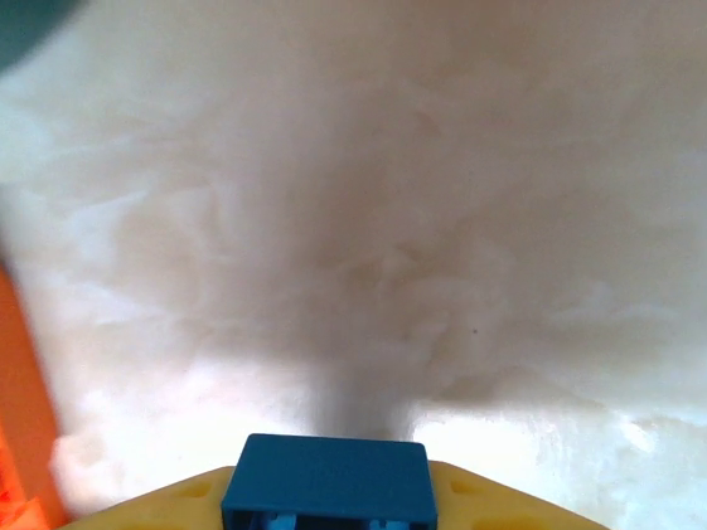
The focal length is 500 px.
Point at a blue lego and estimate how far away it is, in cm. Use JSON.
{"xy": [330, 519], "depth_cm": 7.6}
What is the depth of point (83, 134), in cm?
11.2
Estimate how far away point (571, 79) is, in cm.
9.1
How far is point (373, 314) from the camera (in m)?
0.110
